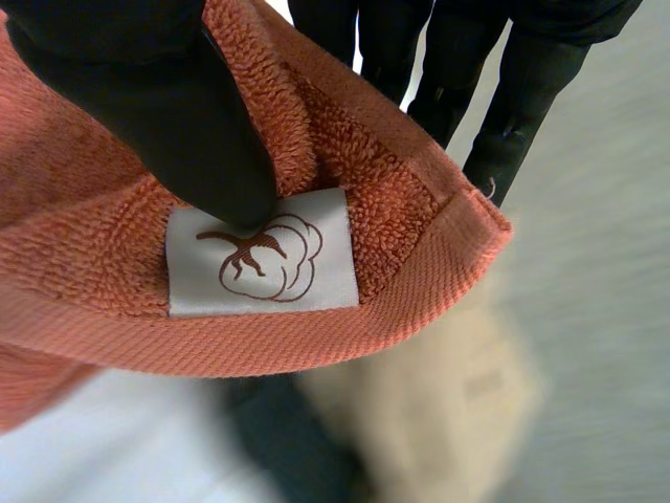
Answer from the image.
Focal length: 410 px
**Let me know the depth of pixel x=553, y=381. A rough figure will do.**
I'd estimate 25 inches.

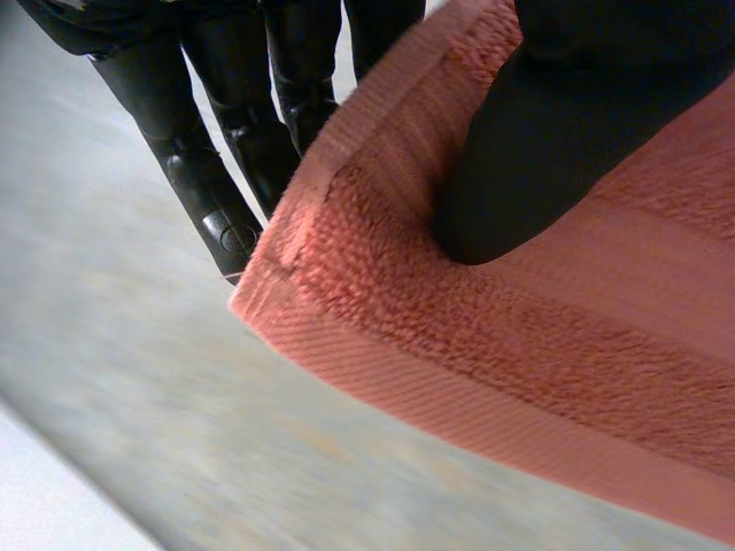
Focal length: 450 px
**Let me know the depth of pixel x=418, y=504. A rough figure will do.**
I'd estimate 19 inches.

